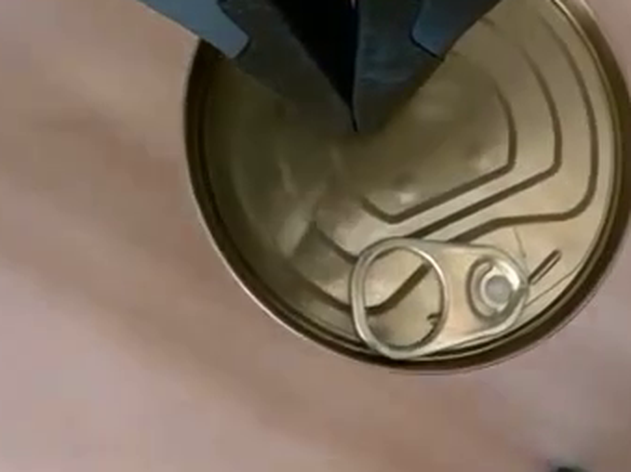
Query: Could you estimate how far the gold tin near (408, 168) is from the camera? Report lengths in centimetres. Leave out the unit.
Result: 12.1
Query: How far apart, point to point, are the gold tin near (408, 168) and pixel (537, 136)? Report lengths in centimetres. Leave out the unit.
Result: 2.8
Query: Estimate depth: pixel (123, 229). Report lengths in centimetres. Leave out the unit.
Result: 13.3
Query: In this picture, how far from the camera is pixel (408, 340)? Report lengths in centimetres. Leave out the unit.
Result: 12.1
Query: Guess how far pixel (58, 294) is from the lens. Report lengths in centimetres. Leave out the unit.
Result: 13.1
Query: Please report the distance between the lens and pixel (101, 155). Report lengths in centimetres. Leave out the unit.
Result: 13.4
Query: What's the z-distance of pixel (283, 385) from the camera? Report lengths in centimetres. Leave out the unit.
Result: 13.3
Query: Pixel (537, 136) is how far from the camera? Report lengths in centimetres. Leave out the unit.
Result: 11.9
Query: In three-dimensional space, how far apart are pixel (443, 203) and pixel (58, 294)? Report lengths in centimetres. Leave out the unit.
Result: 8.0
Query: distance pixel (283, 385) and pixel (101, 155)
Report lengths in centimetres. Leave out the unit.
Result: 6.2
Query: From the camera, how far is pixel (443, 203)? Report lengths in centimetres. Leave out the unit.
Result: 12.0
